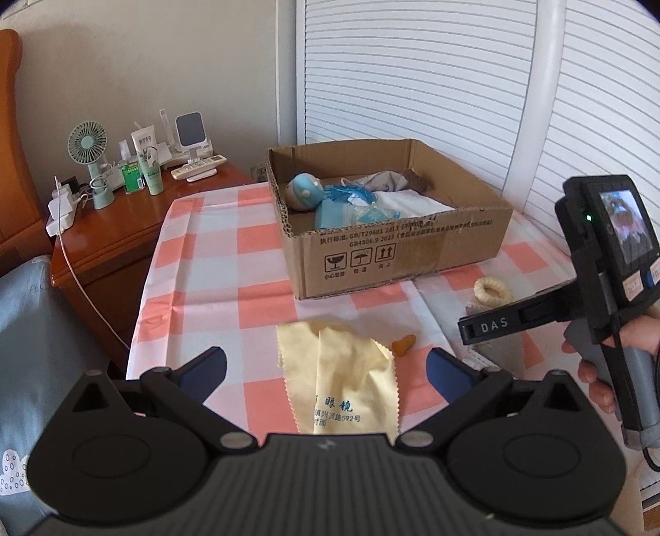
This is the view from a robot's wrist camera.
How much distance separates the camera from point <171, 97>?
(a) 702mm
(b) 146mm
(c) 320mm
Answer: a
How much distance separates the camera from point <388, 382>?
(a) 125mm
(b) 222mm
Answer: b
How much distance separates the camera from point <224, 97>?
(a) 806mm
(b) 4485mm
(c) 2531mm
(d) 1428mm
Answer: a
How much distance separates the camera from point <496, 386>?
(a) 205mm
(b) 127mm
(c) 79mm
Answer: c
How much distance separates the camera from point <563, 212>?
(a) 136mm
(b) 74mm
Answer: a
How much distance separates the camera from point <411, 322>?
(a) 282mm
(b) 819mm
(c) 1397mm
(d) 481mm
Answer: a
